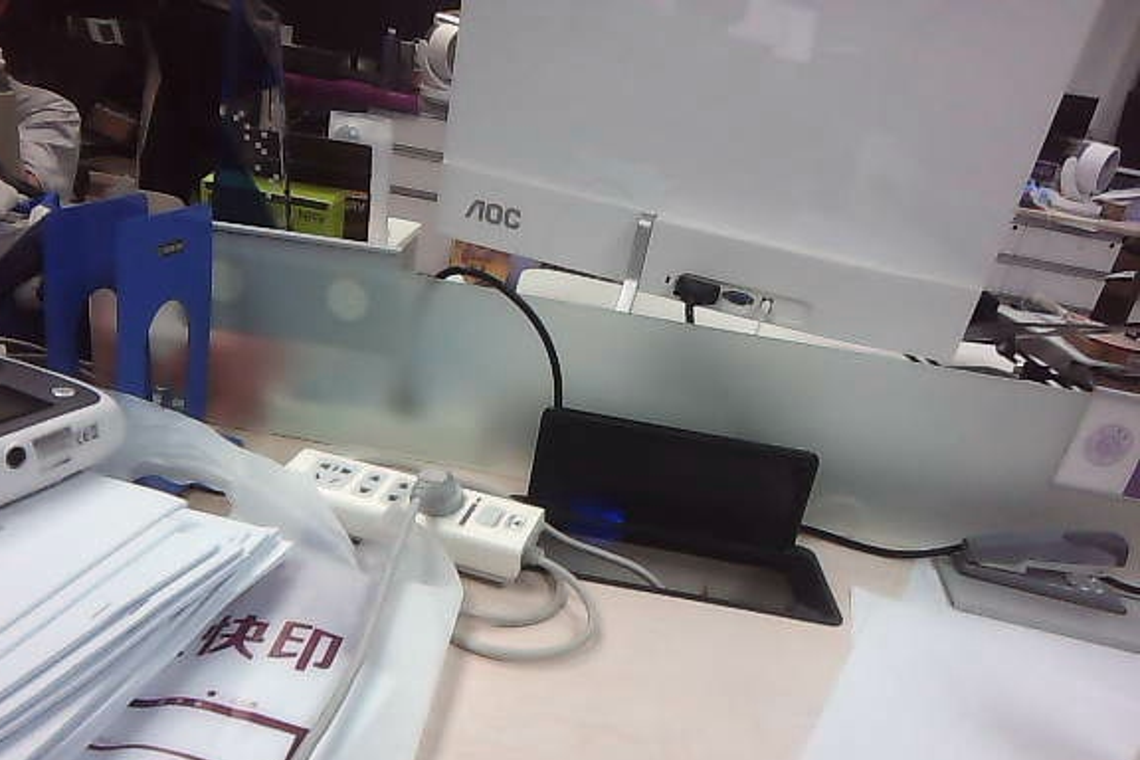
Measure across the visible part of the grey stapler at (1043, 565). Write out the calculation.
Actual span ≈ 5.1 cm
Edges: (1037, 591), (1051, 532)
Span in the image = √((1051 - 1037)² + (591 - 532)²) = 61 px
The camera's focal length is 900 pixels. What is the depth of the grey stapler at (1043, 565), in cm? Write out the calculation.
Depth = focal length · actual span / span in the image = 900 · 5.1 / 61 = 75.2 cm
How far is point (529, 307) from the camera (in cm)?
73.0
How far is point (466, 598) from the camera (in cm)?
62.4
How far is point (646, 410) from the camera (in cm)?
77.6
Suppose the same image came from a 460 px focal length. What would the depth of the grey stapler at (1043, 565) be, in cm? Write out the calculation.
Depth = focal length · actual span / span in the image = 460 · 5.1 / 61 = 38.5 cm
